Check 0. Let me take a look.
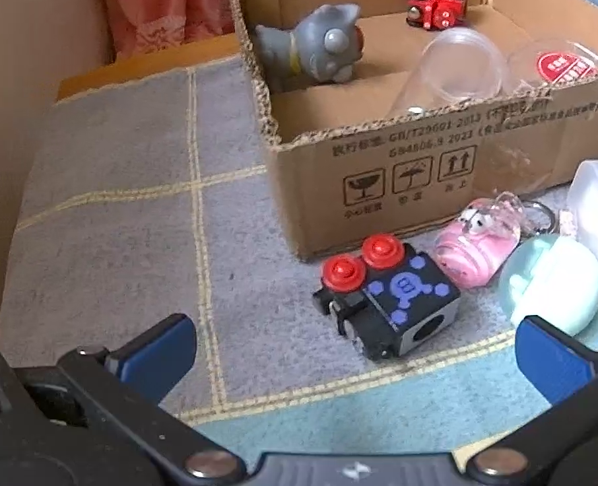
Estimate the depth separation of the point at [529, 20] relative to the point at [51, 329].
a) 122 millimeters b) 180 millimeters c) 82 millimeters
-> a
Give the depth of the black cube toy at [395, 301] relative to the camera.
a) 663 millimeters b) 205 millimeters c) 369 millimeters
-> b
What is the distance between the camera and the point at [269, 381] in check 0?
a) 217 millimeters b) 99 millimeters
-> a
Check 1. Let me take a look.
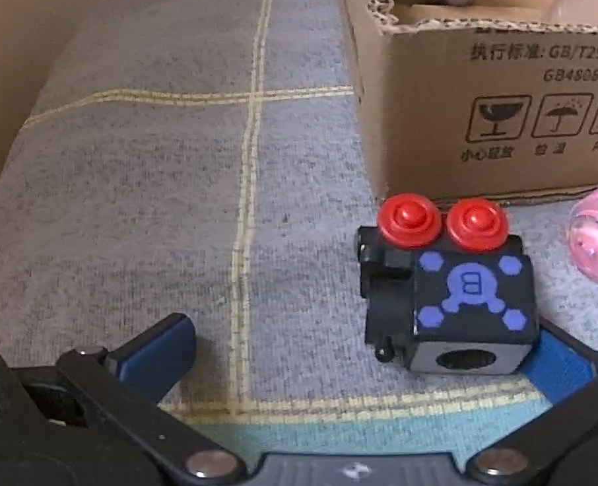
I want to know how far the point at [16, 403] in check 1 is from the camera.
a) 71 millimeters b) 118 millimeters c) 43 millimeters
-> a
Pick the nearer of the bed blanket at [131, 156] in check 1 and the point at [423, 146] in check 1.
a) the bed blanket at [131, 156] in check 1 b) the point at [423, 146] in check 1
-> b
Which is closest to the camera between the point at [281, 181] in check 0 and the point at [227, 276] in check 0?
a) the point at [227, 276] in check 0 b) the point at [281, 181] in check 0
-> b
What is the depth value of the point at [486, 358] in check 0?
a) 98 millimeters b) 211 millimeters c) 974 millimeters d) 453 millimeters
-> b
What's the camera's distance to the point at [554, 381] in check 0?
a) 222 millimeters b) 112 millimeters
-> b
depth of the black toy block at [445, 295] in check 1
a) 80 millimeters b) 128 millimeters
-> b
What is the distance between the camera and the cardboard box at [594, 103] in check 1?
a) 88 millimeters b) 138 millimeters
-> b
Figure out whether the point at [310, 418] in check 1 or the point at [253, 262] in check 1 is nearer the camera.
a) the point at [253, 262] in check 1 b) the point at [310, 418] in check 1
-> b
